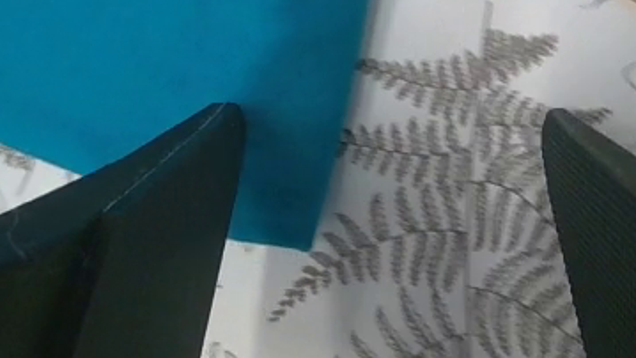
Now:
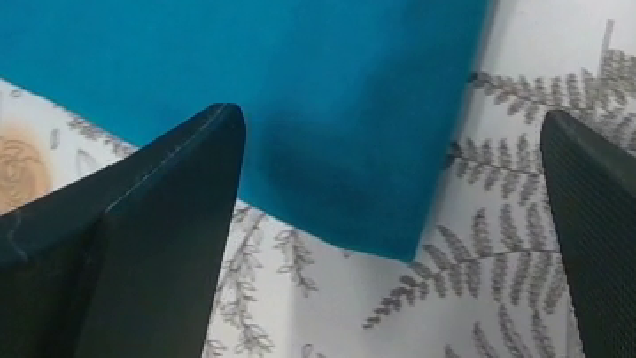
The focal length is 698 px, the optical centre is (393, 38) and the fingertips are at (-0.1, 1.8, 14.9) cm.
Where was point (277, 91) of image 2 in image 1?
[164, 89]
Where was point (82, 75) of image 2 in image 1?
out of view
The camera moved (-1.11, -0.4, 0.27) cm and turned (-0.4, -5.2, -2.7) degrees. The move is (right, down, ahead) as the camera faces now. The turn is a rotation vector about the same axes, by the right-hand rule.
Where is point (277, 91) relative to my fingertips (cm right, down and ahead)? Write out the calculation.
Same point in image 1: (164, 89)
Lens distortion: small
With the camera's turn undone = (164, 89) rotated by (0.4, 5.2, 2.7) degrees = (230, 74)
Disparity in x = 230 − 277 = -47 px
Pixels from centre = 230 − 393 = -163 px
Depth = (focal length × move right − pixels from centre × move ahead) ÷ disparity = (698 × (-1.11) − (-163) × 0.27) ÷ (-47) = (-774.78 − (-44.01)) ÷ (-47) = -730.77 ÷ (-47) = 15.5 cm
Right of the camera = (x − centre x) × depth ÷ focal length = (277 − 393) × 15.5 ÷ 698 = -2.6 cm
Down from the camera = (y − centre y) × depth ÷ focal length = (91 − 38) × 15.5 ÷ 698 = 1.2 cm
From the fingertips = (right, down, depth) − fingertips = (-2.6, 1.2, 15.5) − (-0.1, 1.8, 14.9) = (-2.5, -0.6, 0.6) cm
Between the fingers? maybe
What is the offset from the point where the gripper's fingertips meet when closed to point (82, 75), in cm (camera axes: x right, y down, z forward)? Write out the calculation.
Same point in image 1: out of view, so can't triangulate
Depth ≈ 18.6 cm
Right of the camera = (x − centre x) × depth ÷ focal length = (82 − 393) × 18.6 ÷ 698 = -8.3 cm
Down from the camera = (y − centre y) × depth ÷ focal length = (75 − 38) × 18.6 ÷ 698 = 1.0 cm
From the fingertips = (right, down, depth) − fingertips = (-8.3, 1.0, 18.6) − (-0.1, 1.8, 14.9) = (-8.2, -0.8, 3.7) cm
Between the fingers? no
